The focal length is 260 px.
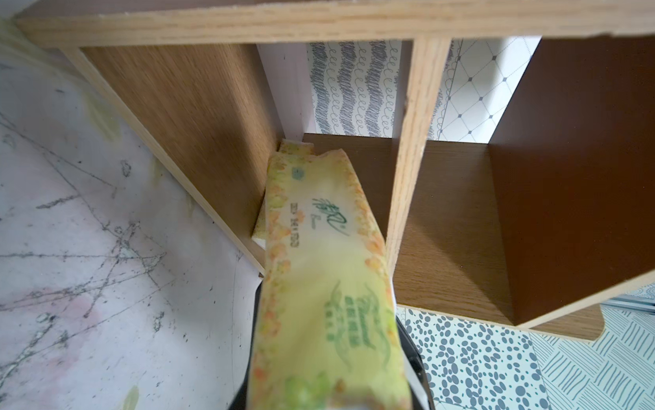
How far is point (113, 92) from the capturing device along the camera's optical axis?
0.432 feet

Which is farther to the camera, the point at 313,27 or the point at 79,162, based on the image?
the point at 79,162

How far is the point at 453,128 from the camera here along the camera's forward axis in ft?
1.804

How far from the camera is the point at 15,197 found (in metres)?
0.115

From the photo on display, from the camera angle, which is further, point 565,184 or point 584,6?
point 565,184

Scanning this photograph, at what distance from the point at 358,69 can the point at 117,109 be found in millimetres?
453

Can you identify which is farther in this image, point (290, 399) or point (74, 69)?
point (74, 69)

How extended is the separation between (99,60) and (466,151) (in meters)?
0.455

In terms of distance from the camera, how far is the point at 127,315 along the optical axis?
17.6cm

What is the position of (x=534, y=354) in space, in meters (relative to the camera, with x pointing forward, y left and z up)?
(0.740, -0.561, -0.378)

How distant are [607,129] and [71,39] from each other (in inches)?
13.02

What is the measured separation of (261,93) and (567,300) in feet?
1.083

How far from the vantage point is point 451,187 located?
0.401 m

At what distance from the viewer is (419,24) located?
0.077m

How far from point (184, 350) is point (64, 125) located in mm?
190

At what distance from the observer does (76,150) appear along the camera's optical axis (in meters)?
0.135

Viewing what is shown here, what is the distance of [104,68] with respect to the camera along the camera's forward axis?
12.4 cm

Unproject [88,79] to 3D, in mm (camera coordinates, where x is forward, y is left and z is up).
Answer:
(127, 118, 58)

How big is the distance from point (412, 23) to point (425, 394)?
16.4 cm

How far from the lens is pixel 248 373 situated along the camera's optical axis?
0.070 metres

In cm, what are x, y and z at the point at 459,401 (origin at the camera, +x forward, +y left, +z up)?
(68.6, -33.1, -46.0)

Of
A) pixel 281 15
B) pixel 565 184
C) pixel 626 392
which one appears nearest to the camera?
pixel 281 15

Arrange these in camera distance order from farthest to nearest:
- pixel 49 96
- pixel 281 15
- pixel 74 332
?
pixel 74 332
pixel 49 96
pixel 281 15
